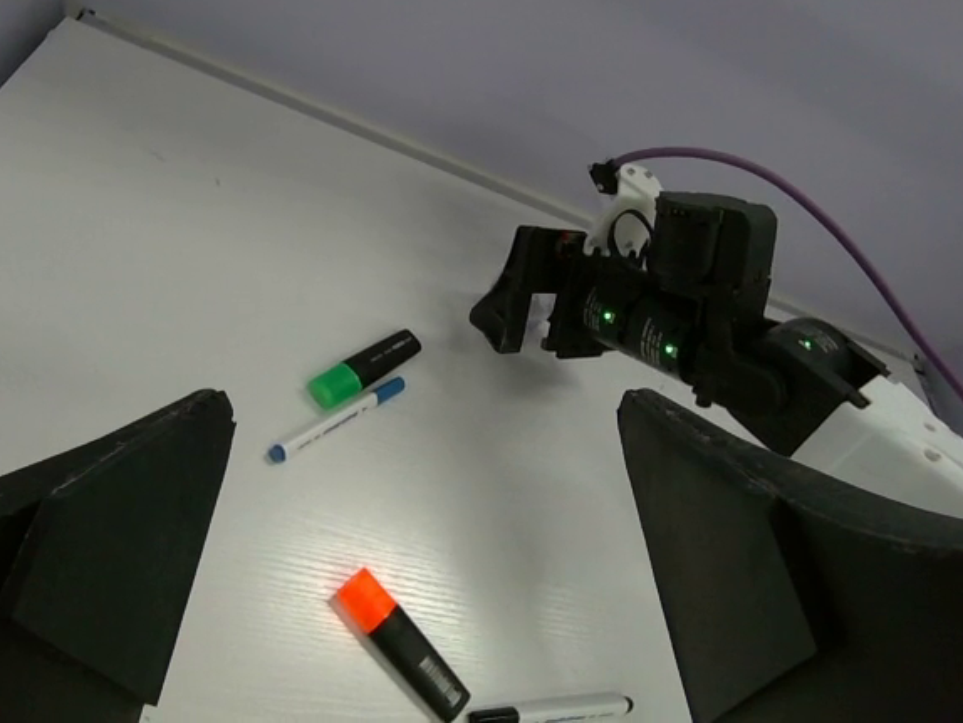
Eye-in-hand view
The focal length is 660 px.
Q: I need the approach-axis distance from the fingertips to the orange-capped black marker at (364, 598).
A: 4.5 cm.
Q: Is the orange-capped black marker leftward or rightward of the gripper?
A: Left, as far as I can tell.
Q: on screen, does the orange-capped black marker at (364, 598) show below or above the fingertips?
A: The orange-capped black marker at (364, 598) appears below the fingertips in the frame.
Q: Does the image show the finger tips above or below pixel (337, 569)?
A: In the image, the finger tips are above pixel (337, 569).
